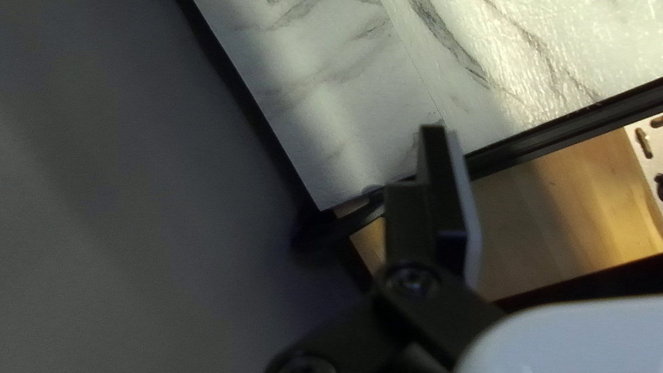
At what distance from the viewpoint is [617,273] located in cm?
62.6

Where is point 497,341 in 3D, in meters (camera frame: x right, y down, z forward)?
(0.020, 0.018, 0.080)

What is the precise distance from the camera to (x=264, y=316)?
23.64 inches

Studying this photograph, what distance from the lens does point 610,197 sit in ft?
1.951

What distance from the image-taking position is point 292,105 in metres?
0.634

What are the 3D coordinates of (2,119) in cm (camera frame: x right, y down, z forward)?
(-21.1, -4.4, 44.5)

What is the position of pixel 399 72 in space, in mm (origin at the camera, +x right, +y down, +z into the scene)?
(60, -100, 590)

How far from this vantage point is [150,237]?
1.705 feet

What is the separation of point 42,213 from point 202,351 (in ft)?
0.525

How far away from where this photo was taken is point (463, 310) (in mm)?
100

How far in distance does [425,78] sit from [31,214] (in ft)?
1.074

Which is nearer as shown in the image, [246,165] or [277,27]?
[277,27]

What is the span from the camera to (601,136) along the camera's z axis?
1.872 feet

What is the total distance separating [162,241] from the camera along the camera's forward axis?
527 millimetres

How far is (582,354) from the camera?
0.075 m

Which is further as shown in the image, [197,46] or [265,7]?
[197,46]

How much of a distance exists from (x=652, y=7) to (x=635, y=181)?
0.154 m

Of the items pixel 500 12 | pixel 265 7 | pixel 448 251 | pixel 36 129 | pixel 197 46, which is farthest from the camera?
pixel 197 46

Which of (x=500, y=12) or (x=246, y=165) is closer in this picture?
(x=500, y=12)

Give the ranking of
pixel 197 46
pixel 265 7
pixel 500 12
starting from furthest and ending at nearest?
pixel 197 46 → pixel 265 7 → pixel 500 12

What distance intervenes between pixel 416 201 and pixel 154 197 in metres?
0.433

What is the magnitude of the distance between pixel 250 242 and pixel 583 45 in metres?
0.331

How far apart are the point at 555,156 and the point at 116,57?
380mm
